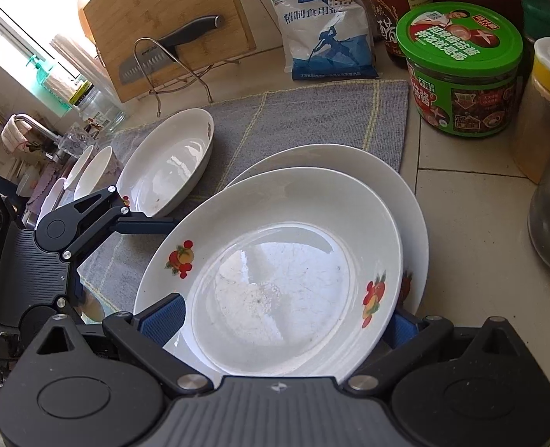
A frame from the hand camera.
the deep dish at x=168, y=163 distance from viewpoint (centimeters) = 37.5
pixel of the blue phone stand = blue phone stand not found
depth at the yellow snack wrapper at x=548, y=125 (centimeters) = not in frame
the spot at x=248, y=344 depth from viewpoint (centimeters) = 15.3
